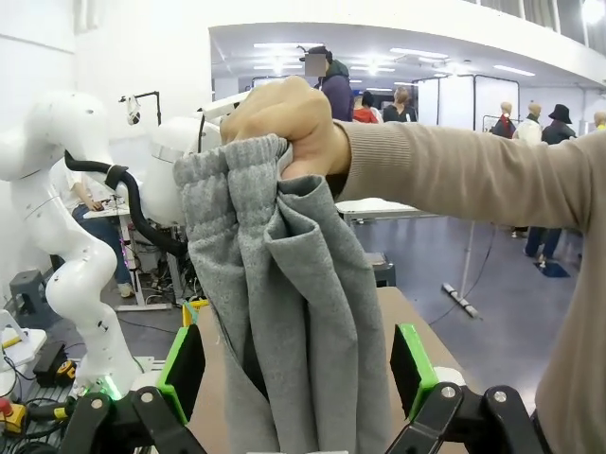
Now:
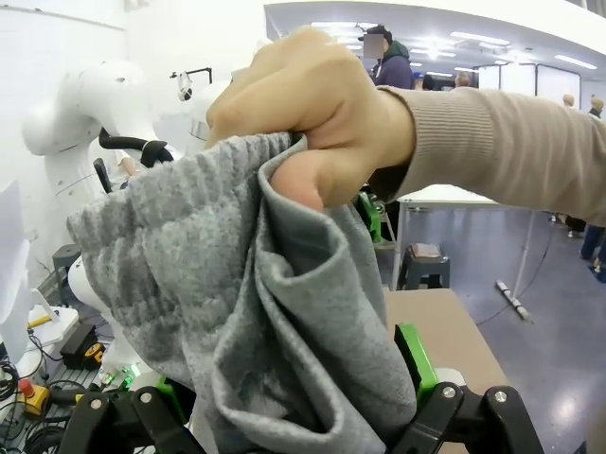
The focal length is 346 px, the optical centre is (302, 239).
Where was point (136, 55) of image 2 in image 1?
[84, 79]
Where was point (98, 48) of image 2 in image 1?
[48, 72]
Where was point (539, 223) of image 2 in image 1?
[480, 226]
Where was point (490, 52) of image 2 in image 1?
[429, 66]
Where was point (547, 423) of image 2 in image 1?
hidden
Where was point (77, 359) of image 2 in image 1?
[50, 377]
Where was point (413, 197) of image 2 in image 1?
[355, 208]
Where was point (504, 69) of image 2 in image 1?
[443, 81]
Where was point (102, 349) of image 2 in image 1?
[74, 365]
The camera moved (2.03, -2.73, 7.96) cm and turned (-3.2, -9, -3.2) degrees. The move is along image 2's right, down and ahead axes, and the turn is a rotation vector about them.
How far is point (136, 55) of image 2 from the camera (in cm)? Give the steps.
Same point in image 1: (84, 79)
Lens distortion: too large to triangulate
Estimated depth ≈ 327.6 cm
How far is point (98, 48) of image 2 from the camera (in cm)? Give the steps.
Same point in image 1: (48, 72)
Lens distortion: too large to triangulate
Estimated depth ≈ 273.8 cm
